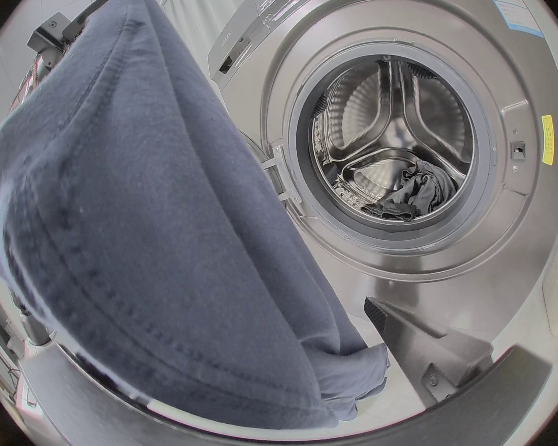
Q: how far is the spot at pixel <422, 117> from the shiny ribbed drum at <392, 117> in real life
[m] Roughly is fine.
A: 0.08 m
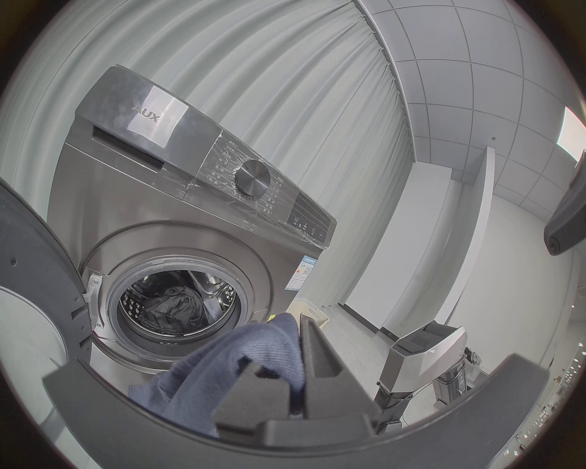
Q: how far is the spot at pixel <434, 265> from the spot at pixel <388, 251> in real life
[m] Roughly is fine.
A: 0.80 m
